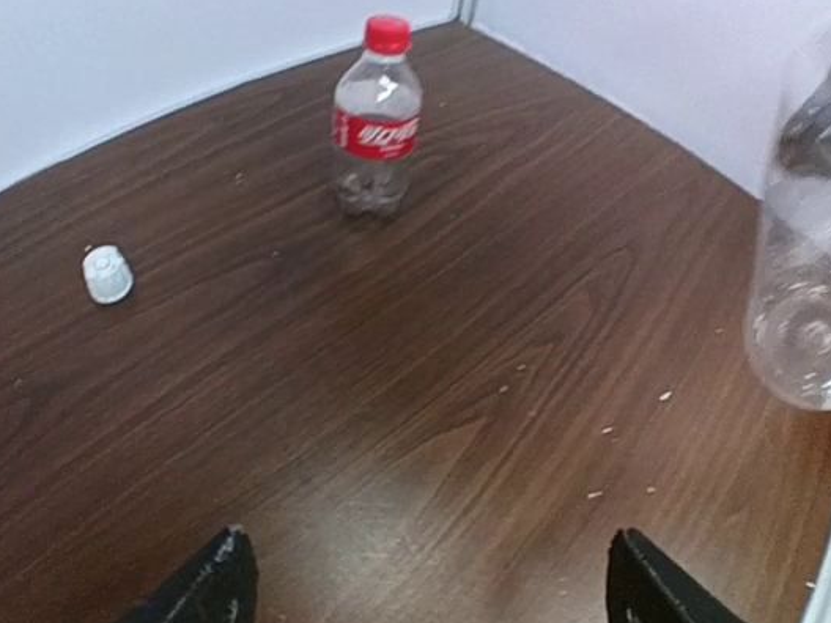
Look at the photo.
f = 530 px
- Facing the camera, which way do I nudge the white cap at column 106, row 269 so it gets nearer the bottle at column 378, row 96, my right or left?
- left
- Shifting the white cap at column 106, row 269 which way, right or left in the camera view, would widen the horizontal gap between it and the red cap at column 389, row 33?
- left
- Cropping slivers off the image's upper edge, which object is lost sooner, the bottle at column 378, row 96 or the white cap at column 106, row 269?
- the bottle
